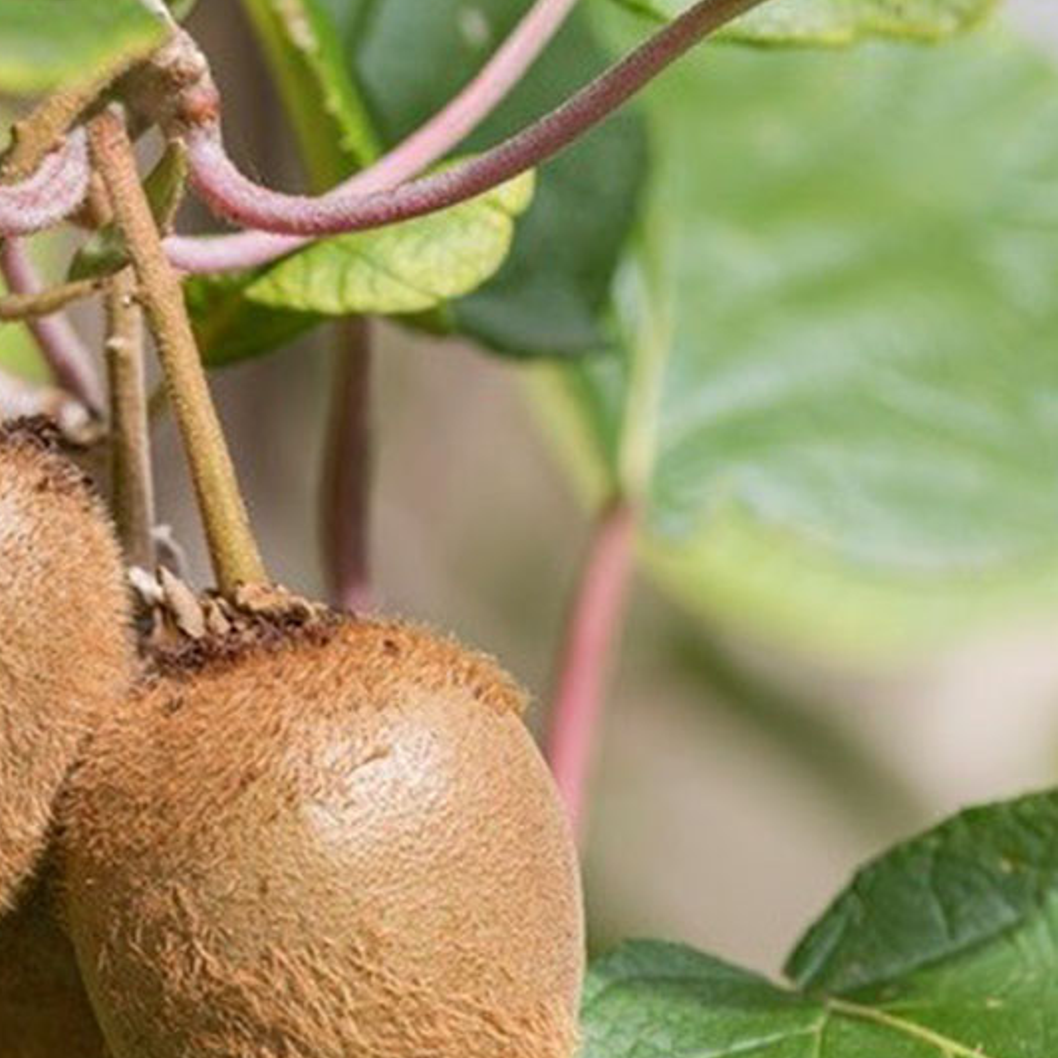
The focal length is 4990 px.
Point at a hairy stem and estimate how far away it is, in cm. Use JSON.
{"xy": [475, 169], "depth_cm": 52.7}
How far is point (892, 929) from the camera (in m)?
0.58
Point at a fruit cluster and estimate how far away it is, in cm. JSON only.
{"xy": [96, 806], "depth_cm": 50.2}
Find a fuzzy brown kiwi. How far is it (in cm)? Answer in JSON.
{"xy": [324, 916], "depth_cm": 48.9}
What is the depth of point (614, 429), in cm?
78.4
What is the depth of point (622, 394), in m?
0.79
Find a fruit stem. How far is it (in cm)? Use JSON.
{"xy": [177, 360], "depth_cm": 50.3}
